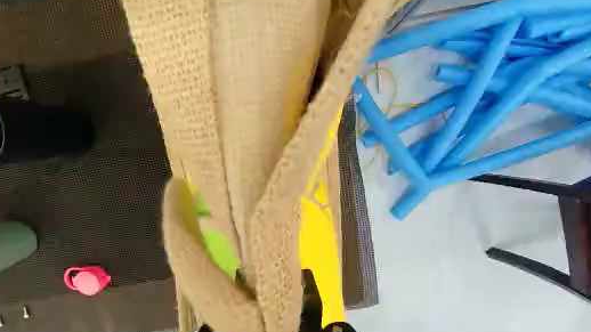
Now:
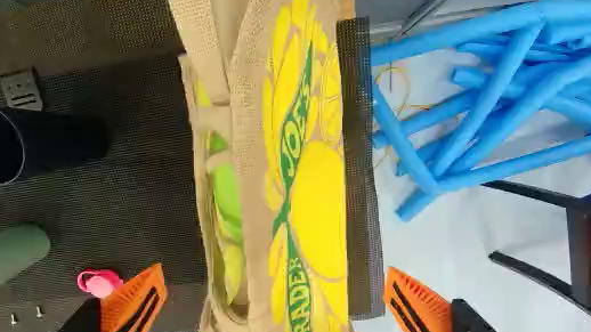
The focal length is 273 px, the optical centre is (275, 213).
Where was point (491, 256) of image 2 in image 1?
[487, 252]
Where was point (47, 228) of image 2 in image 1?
[33, 226]
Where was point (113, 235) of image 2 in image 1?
[100, 230]
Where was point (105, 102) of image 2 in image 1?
[91, 95]
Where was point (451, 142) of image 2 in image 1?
[440, 137]
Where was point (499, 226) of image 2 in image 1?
[493, 222]
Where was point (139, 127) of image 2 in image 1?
[125, 119]
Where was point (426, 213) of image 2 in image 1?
[420, 211]
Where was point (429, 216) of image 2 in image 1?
[423, 213]
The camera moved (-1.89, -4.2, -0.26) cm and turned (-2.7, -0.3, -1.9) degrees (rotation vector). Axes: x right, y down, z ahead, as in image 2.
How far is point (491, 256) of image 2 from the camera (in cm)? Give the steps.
In image 1: (487, 252)
Lens distortion: small
Corrected for the turn = (487, 252) rotated by (2.7, 0.3, 1.9) degrees = (487, 246)
Parallax in y = 246 - 256 = -10 px
Pixels from centre = 246 - 213 = 33 px
Depth = (focal length * move down - pixels from centre * move ahead) / parallax = (273 * (-4.2) - 33 * (-0.26)) / (-10) = (-1146.6 - (-8.58)) / (-10) = -1138.02 / (-10) = 113.8 cm
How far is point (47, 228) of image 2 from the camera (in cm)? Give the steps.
In image 1: (33, 226)
Lens distortion: small
Corrected for the turn = (33, 226) rotated by (2.7, 0.3, 1.9) degrees = (36, 205)
Parallax in y = 205 - 228 = -23 px
Pixels from centre = 205 - 213 = -8 px
Depth = (focal length * move down - pixels from centre * move ahead) / parallax = (273 * (-4.2) - (-8) * (-0.26)) / (-23) = (-1146.6 - 2.08) / (-23) = -1148.68 / (-23) = 49.9 cm
